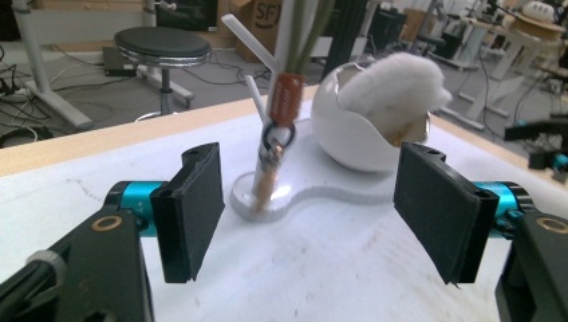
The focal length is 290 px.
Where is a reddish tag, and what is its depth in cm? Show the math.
Pixel: (288, 87)
Endpoints: (281, 126), (291, 73)
Apparent size = sqrt((291 - 281)^2 + (126 - 73)^2) = 54 px
Physical size: about 3.8 cm
Distance from the camera = focal length * physical size / apparent size = 290 * 3.8 / 54 = 20.4 cm
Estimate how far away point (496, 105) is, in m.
2.782
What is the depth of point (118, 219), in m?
0.069
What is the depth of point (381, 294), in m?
0.230
